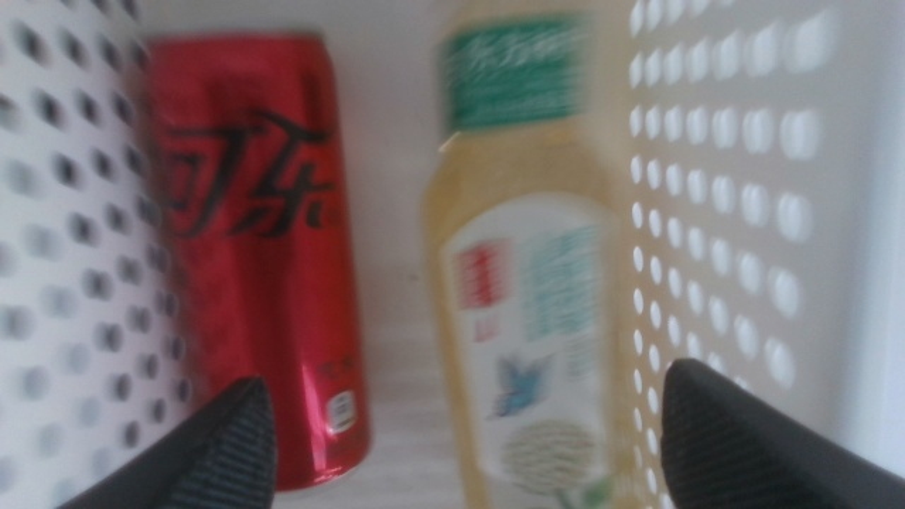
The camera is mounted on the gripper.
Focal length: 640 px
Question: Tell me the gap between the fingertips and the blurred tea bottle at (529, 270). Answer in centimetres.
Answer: roughly 7.9 centimeters

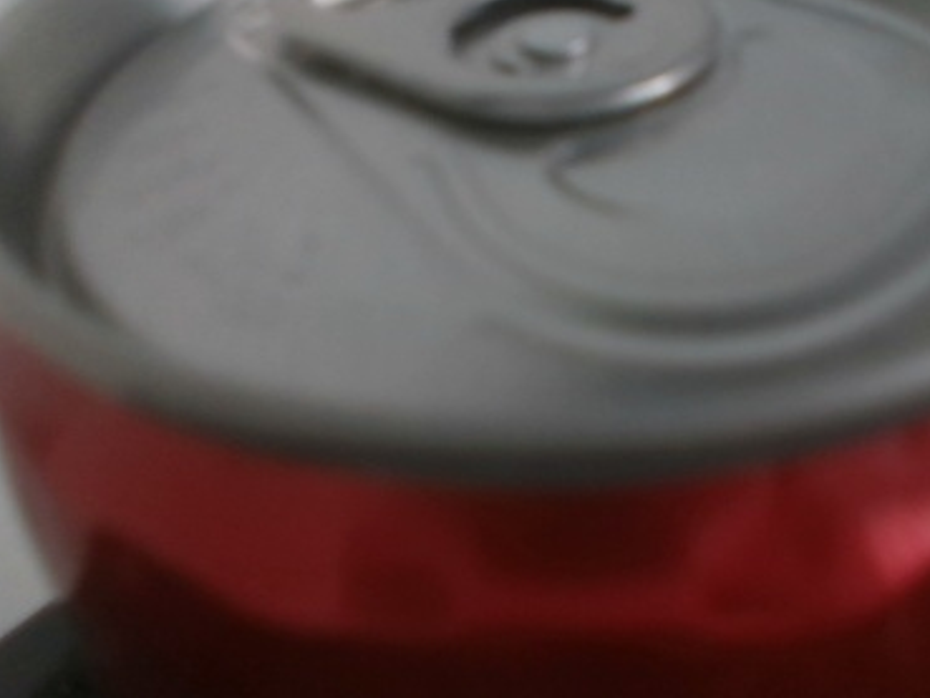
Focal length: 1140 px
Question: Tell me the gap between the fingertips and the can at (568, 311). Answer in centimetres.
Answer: roughly 16.1 centimeters

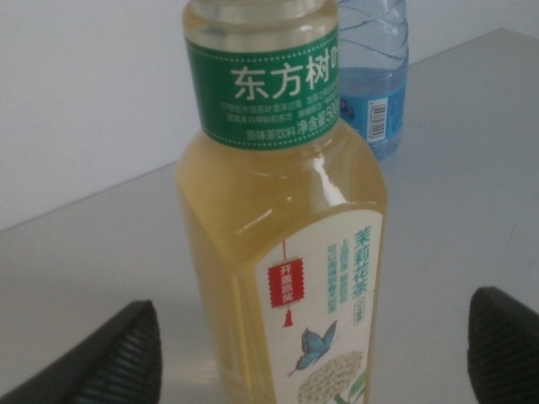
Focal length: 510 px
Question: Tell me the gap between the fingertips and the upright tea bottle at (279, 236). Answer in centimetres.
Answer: roughly 3.4 centimeters

